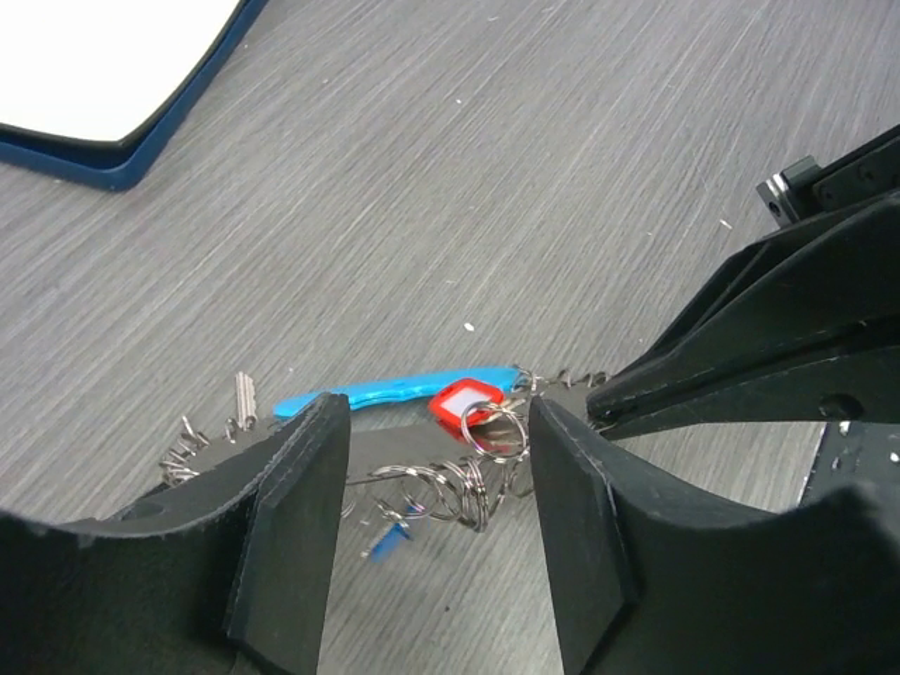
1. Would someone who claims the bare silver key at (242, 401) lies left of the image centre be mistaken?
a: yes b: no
b: no
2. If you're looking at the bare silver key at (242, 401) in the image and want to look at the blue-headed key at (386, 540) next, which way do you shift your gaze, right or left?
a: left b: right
b: right
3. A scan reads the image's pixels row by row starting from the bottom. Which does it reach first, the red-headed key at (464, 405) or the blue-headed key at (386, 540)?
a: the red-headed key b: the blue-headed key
b: the blue-headed key
